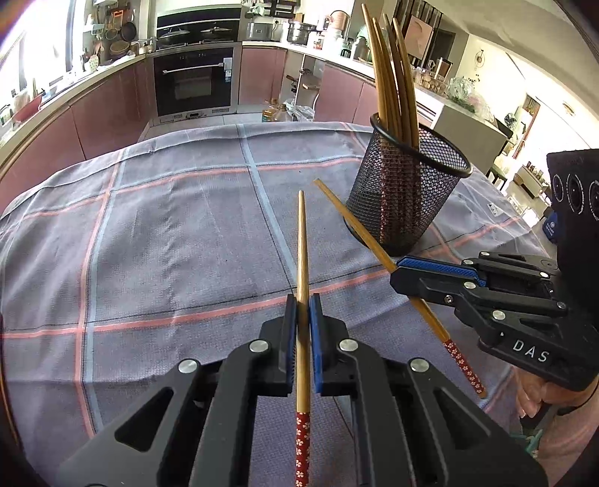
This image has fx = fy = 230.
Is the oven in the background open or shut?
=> It's shut.
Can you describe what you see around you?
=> I'm over a table covered with a grey-blue plaid cloth, with a wooden chopstick at my gripper's jaws and a black mesh cup holding more chopsticks nearby. Another gripper on the right, marked DAS, is at a second chopstick, and a hand is visible beside it. Behind the table is a kitchen with pinkish cabinets, an oven and cluttered counters.
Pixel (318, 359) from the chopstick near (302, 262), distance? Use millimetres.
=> 68 mm.
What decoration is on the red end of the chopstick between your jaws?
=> The red end has a pattern of small, pale flower-like marks.
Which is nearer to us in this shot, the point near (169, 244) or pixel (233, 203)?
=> The point near (169, 244).
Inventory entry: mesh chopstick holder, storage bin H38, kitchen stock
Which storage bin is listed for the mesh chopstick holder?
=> Bin H38
